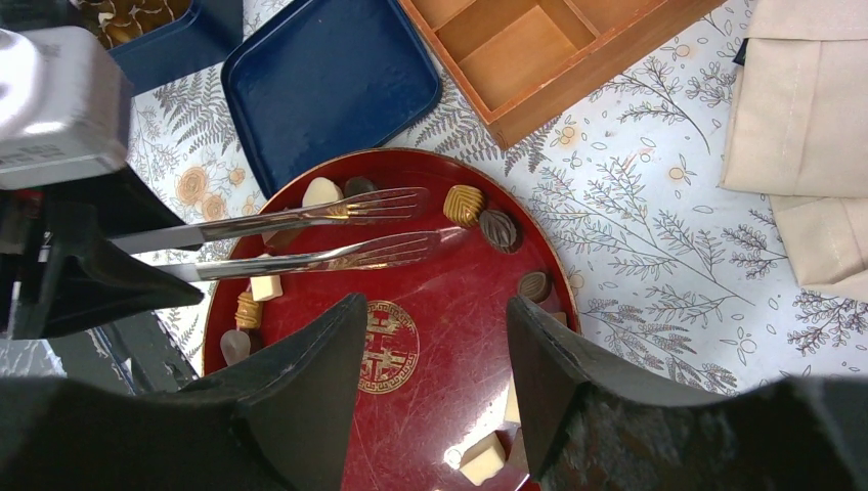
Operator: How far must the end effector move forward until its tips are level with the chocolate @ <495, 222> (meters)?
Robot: 0.131 meters
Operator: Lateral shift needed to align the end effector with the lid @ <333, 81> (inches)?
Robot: left by 3.8 inches
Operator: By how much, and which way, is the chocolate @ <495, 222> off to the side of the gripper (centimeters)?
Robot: right by 4.1 centimeters
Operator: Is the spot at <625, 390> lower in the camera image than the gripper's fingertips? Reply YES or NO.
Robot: YES
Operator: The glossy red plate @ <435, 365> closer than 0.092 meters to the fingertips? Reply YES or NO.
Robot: NO
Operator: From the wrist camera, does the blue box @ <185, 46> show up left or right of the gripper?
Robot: left
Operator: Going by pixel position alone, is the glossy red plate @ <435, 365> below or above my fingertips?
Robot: below
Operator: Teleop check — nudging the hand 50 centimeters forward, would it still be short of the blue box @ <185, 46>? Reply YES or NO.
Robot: NO
